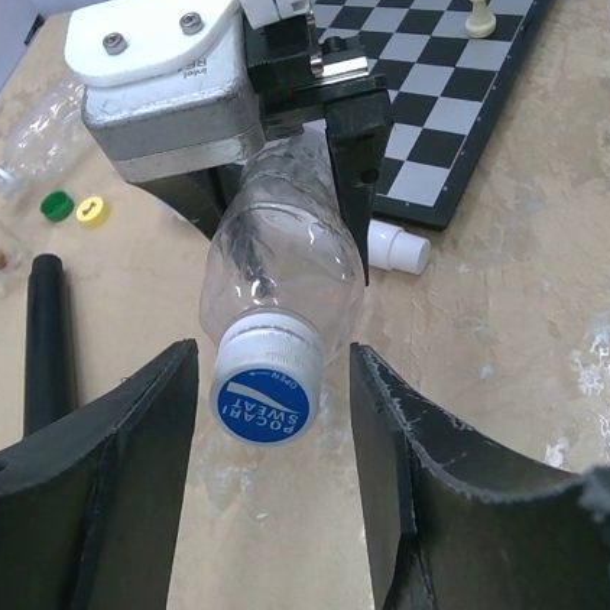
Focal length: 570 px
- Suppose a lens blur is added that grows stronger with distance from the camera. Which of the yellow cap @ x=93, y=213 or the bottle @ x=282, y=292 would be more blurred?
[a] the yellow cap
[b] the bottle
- [a]
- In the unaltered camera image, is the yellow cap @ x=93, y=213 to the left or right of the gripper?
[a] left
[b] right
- [a]
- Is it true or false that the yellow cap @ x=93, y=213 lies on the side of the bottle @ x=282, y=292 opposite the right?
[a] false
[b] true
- [b]
